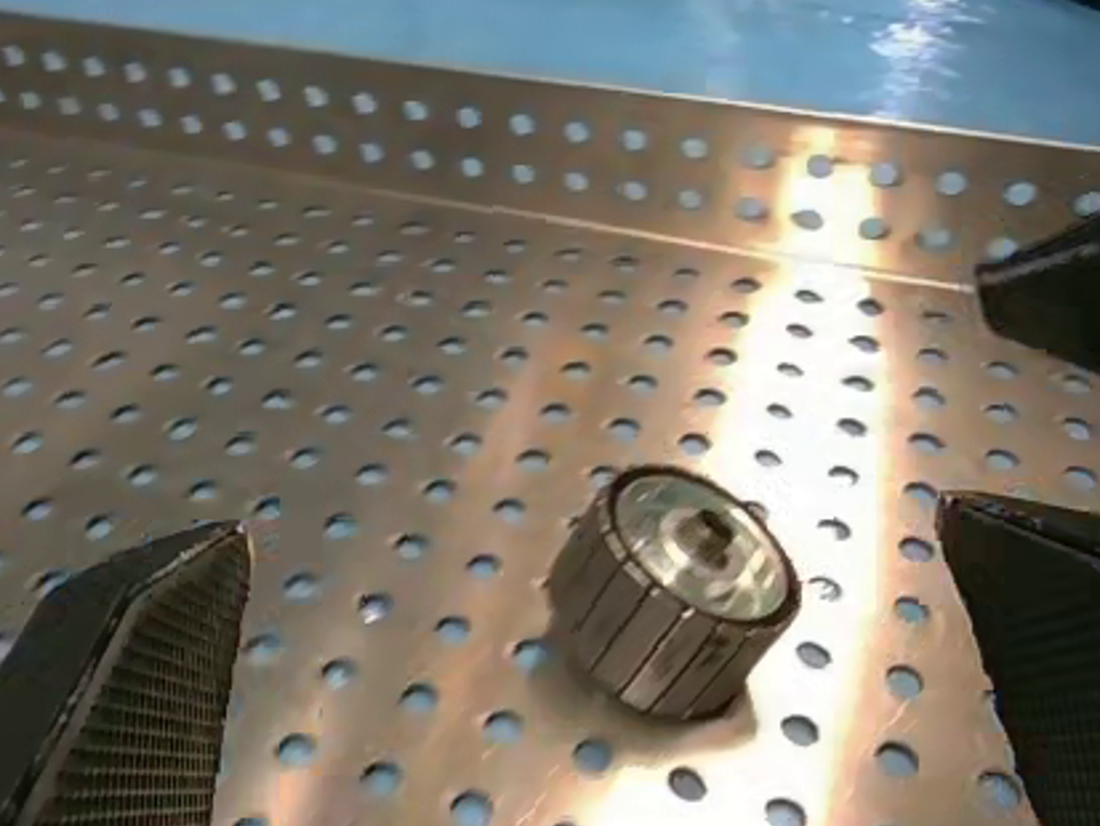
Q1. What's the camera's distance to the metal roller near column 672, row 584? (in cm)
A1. 17 centimeters

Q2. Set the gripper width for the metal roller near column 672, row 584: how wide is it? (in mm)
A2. 39 millimeters

